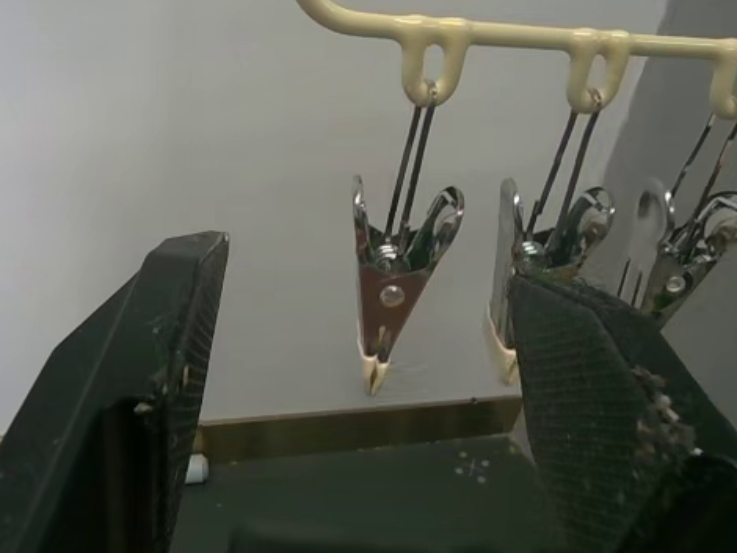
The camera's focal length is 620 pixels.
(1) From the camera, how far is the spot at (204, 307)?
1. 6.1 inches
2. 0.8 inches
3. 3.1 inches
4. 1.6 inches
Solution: 3
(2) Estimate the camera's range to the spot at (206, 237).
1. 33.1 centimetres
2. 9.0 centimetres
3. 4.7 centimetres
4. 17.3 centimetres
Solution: 2
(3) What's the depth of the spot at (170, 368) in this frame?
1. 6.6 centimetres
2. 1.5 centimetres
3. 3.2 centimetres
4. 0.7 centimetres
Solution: 1
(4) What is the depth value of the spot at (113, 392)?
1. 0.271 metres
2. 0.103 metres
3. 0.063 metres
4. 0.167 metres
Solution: 3
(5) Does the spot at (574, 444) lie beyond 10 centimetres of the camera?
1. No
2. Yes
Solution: 1
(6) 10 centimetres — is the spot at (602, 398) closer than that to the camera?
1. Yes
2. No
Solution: 1
